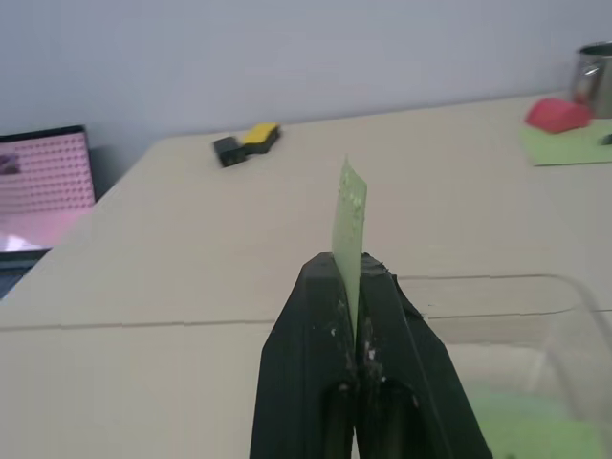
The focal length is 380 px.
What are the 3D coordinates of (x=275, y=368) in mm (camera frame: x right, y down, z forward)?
(-5, 22, 61)

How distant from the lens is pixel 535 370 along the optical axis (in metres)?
0.210

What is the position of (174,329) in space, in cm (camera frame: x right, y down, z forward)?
(-9.8, 7.3, 28.6)

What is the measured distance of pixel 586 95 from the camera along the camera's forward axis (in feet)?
1.503

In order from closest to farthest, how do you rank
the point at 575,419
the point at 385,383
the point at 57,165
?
1. the point at 385,383
2. the point at 575,419
3. the point at 57,165

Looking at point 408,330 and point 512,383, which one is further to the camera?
point 512,383

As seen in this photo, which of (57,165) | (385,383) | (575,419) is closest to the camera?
(385,383)

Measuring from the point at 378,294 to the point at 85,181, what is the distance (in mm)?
696

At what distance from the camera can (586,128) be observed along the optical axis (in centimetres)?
45.3

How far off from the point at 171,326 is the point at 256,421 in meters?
0.257

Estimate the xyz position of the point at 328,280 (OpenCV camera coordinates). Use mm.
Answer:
(5, 9, 74)

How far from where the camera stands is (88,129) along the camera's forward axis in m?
0.648

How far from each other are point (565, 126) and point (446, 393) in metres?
0.511

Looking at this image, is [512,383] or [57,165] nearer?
[512,383]

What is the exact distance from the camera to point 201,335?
0.906 feet

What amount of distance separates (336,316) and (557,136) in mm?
505

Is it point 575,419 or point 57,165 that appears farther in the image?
point 57,165

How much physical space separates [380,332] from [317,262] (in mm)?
23

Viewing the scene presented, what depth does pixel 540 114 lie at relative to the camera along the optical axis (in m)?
0.457

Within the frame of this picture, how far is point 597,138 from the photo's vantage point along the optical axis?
16.88 inches

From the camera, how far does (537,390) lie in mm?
202

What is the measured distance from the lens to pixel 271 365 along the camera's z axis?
61mm
